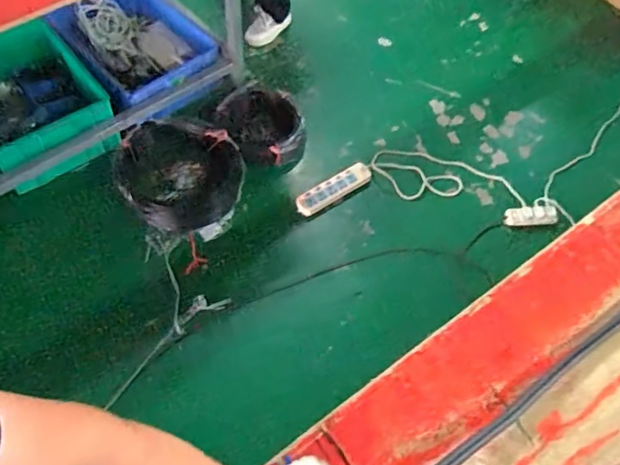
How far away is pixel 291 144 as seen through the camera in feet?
6.04

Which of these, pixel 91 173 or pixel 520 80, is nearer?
pixel 91 173

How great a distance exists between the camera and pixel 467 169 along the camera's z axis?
192.5 cm

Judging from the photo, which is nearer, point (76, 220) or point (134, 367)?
point (134, 367)

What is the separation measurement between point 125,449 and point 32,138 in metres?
1.48

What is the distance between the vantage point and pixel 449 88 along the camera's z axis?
211.2cm

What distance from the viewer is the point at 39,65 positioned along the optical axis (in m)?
1.73

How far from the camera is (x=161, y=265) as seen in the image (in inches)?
64.72

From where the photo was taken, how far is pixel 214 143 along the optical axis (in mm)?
1813

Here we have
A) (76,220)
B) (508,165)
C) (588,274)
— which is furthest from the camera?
(508,165)

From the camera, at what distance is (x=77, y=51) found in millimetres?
1825

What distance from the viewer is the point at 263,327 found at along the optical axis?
5.081ft

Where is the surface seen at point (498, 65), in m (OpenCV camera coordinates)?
(0.797, -0.708, 2.243)

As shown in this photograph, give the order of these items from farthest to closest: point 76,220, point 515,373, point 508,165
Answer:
point 508,165
point 76,220
point 515,373

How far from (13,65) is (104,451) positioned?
1687 mm

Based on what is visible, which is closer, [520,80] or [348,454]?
[348,454]

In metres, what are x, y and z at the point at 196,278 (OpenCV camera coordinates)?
(-0.352, 0.144, 1.622)

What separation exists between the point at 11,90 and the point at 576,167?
202.3cm

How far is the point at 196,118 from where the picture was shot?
1.84 meters

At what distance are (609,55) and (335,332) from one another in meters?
1.81

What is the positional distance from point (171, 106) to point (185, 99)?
2.32 inches

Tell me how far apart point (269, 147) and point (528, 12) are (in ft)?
4.83

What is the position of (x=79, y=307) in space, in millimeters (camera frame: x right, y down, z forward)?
(-683, 221, 1538)
